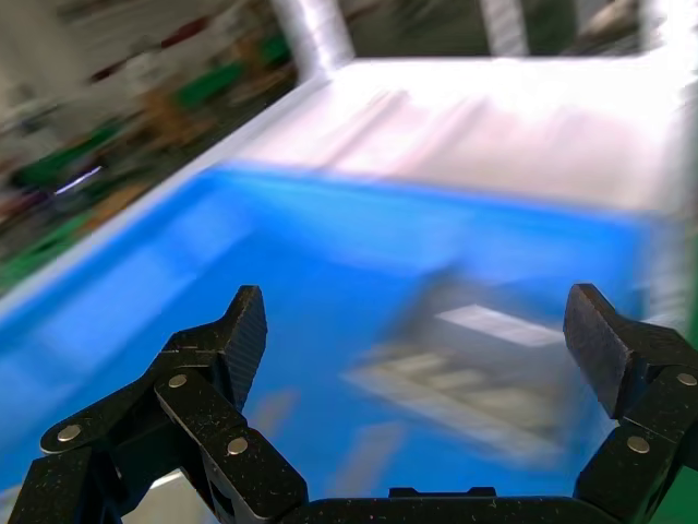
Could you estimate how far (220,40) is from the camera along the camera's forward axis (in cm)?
371.5

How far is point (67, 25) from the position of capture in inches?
142.45

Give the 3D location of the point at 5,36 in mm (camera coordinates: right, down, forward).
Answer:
(-2389, -1575, 3480)

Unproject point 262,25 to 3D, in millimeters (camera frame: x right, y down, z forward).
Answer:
(-669, -1842, 3758)

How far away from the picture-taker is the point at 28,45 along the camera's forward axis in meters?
3.541

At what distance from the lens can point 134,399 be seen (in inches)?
4.16

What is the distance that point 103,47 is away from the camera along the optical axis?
12.241 ft

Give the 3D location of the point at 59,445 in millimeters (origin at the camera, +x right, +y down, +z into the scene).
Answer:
(-55, 35, 93)

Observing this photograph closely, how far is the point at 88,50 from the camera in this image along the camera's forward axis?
3.695 meters

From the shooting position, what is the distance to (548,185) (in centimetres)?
49.5

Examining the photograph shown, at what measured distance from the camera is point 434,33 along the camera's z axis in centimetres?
382.5

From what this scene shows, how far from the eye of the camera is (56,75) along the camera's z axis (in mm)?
3629

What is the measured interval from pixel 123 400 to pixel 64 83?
4.319 meters
